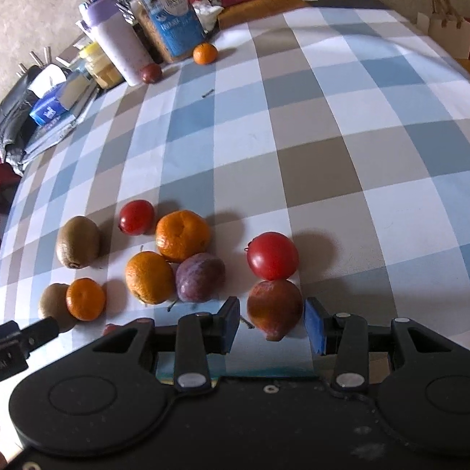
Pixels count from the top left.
1. For a two-finger grasp, how wide is the dusky purple plum at [201, 277]?
A grasp on the dusky purple plum at [201, 277] requires a jaw opening of about 37 mm.
2. Which of these two is further from the camera: the checked tablecloth at [374, 145], the dusky purple plum at [201, 277]?
From the camera's viewpoint, the farther of the checked tablecloth at [374, 145] and the dusky purple plum at [201, 277] is the checked tablecloth.
